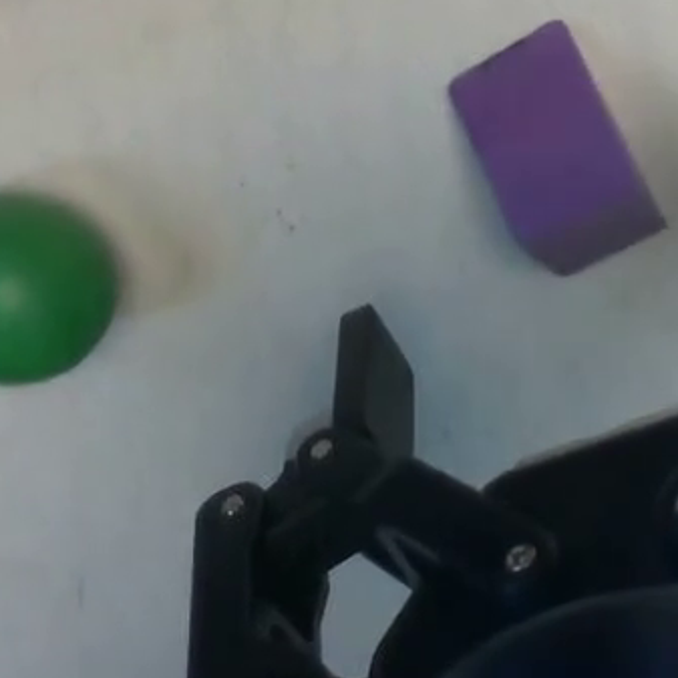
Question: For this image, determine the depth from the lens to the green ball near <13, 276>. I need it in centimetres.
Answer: 26.1 cm

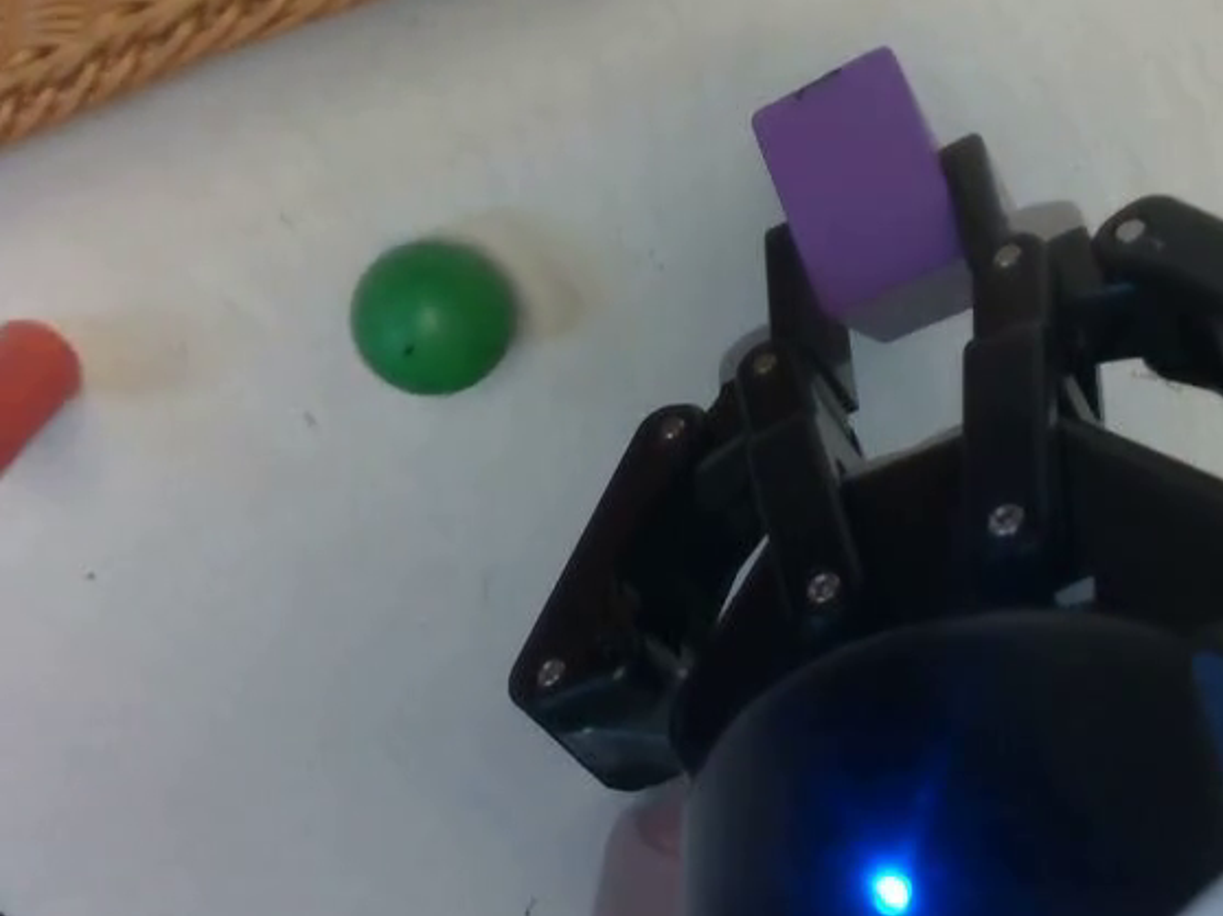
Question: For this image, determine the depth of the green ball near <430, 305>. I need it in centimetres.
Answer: 35.1 cm

